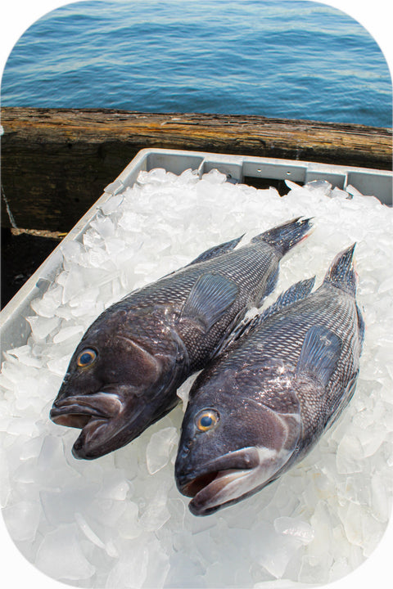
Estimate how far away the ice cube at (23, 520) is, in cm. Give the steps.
Endpoints: (21, 500), (21, 541)
Actual size ≈ 3.9 cm
Size in the image = 541 - 500 = 41 px
Focal length ≈ 530 px
Depth = focal length * actual size / size in the image = 530 * 3.9 / 41 = 50.4 cm
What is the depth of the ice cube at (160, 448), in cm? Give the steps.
Endpoints: (164, 428), (155, 473)
Actual size ≈ 4.5 cm
Size in the image = sqrt((164 - 155)^2 + (473 - 428)^2) = 46 px
Depth = focal length * actual size / size in the image = 530 * 4.5 / 46 = 51.8 cm
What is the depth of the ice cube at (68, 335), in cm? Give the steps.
Endpoints: (53, 337), (83, 330)
Actual size ≈ 3.8 cm
Size in the image = sqrt((83 - 53)^2 + (337 - 330)^2) = 31 px
Depth = focal length * actual size / size in the image = 530 * 3.8 / 31 = 65.0 cm
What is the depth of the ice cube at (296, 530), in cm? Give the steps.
Endpoints: (275, 519), (313, 538)
Actual size ≈ 3.9 cm
Size in the image = sqrt((313 - 275)^2 + (538 - 519)^2) = 42 px
Depth = focal length * actual size / size in the image = 530 * 3.9 / 42 = 49.2 cm
